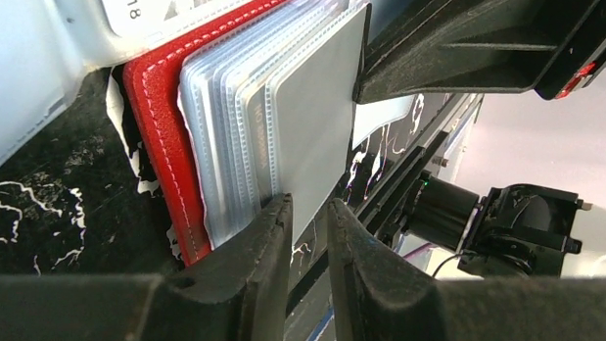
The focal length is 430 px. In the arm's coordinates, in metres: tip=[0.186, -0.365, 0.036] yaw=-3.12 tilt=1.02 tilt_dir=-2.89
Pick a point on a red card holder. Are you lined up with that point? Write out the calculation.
Red card holder: pixel (152, 72)
Going straight down, the gripper lands at: (248, 178)
Offset right in the image ≈ -0.035 m
Offset up in the image ≈ 0.063 m
Image right, in the arm's axes = (cos(yaw), sin(yaw)) = (cos(-3.12), sin(-3.12)) = (-1.000, -0.022)
Image up, in the arm's axes = (-sin(yaw), cos(yaw)) = (0.022, -1.000)
Move = offset right × image right + offset up × image up = -0.035 × (-1.000, -0.022) + 0.063 × (0.022, -1.000) = (0.036, -0.062) m
Target = tip + move = (0.186, -0.365) + (0.036, -0.062) = (0.222, -0.427) m
Length of the move = √(0.036² + (-0.062)²) = 0.072 m
Lined up (within 0.02 m)? 0.072 ≥ 0.02, so no
